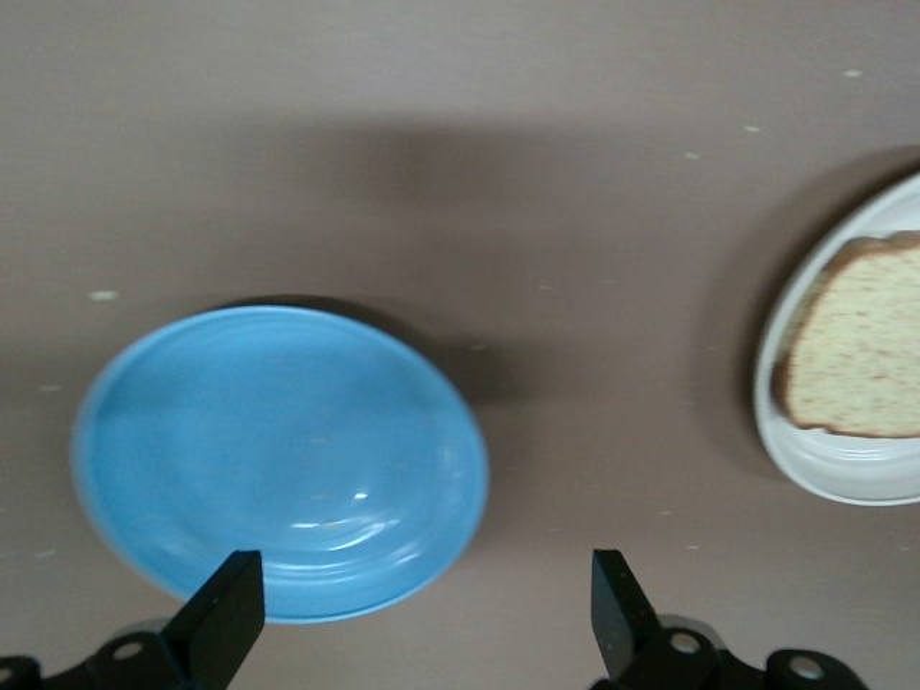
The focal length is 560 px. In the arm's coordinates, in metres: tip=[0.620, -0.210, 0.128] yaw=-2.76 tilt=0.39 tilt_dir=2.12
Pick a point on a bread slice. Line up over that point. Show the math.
Bread slice: at (848, 370)
Going straight down, the gripper lands at: (424, 369)
Gap right in the picture ~ 0.232 m
Gap up in the picture ~ -0.022 m
Picture right, in the arm's axes = (cos(yaw), sin(yaw)) = (cos(-2.76), sin(-2.76)) = (-0.928, -0.372)
Picture up, in the arm's axes = (-sin(yaw), cos(yaw)) = (0.372, -0.928)
Move = gap right * picture right + gap up * picture up = 0.232 * (-0.928, -0.372) + (-0.022) * (0.372, -0.928) = (-0.223, -0.066) m
New position = tip + move = (0.620, -0.210) + (-0.223, -0.066) = (0.397, -0.276) m
Length of the move = sqrt((-0.223)**2 + (-0.066)**2) = 0.233 m
Already lined up (within 0.02 m)? 0.233 >= 0.02, so no
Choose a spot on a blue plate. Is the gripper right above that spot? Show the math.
Blue plate: at (285, 431)
Going straight down, the gripper lands at: (424, 369)
Gap right in the picture ~ -0.076 m
Gap up in the picture ~ -0.041 m
Picture right, in the arm's axes = (cos(yaw), sin(yaw)) = (cos(-2.76), sin(-2.76)) = (-0.928, -0.372)
Picture up, in the arm's axes = (-sin(yaw), cos(yaw)) = (0.372, -0.928)
Move = gap right * picture right + gap up * picture up = -0.076 * (-0.928, -0.372) + (-0.041) * (0.372, -0.928) = (0.055, 0.066) m
New position = tip + move = (0.620, -0.210) + (0.055, 0.066) = (0.675, -0.144) m
Length of the move = sqrt(0.055**2 + 0.066**2) = 0.086 m
Lined up (within 0.02 m)? 0.086 >= 0.02, so no
